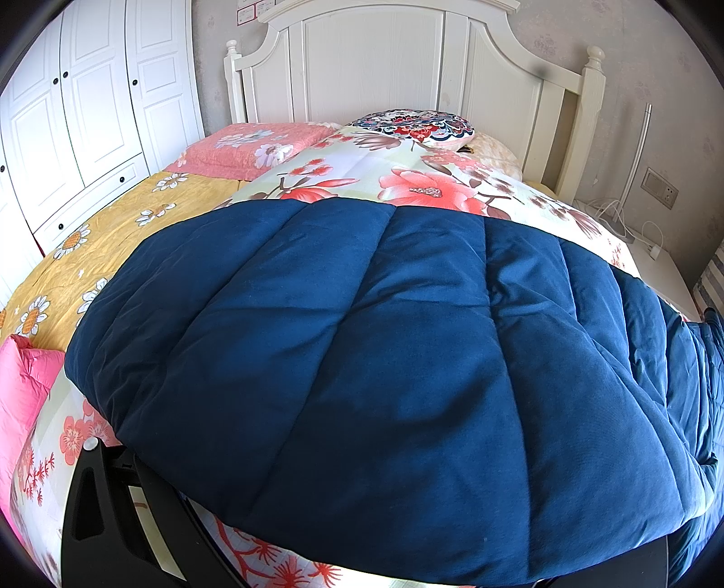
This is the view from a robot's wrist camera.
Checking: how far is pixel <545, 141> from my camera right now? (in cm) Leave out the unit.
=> 63.3
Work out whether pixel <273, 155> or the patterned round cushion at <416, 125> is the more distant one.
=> pixel <273, 155>
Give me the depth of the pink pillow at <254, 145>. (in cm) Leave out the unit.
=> 76.1
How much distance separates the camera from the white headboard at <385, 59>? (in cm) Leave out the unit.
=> 68.6
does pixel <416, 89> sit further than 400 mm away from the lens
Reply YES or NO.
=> YES
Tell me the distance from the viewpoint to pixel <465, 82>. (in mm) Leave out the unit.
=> 636
